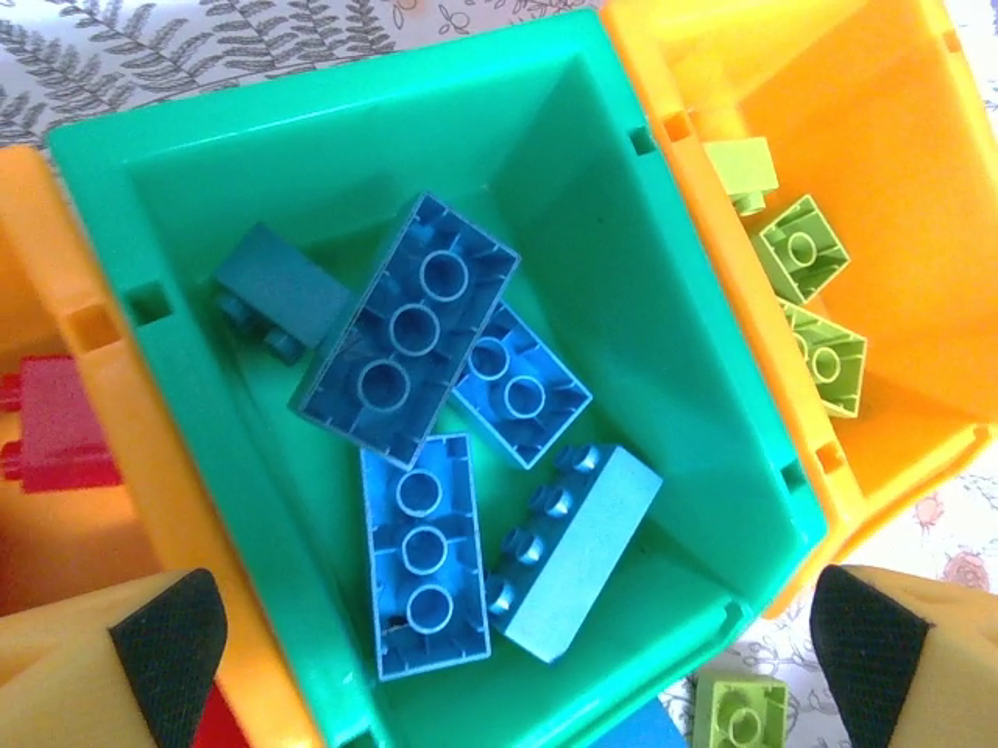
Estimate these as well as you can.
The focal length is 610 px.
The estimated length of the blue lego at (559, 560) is 62 mm.
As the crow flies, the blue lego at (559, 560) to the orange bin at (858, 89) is 187 mm.
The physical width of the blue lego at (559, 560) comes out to 30 mm.
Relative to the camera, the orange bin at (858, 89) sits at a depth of 206 mm.
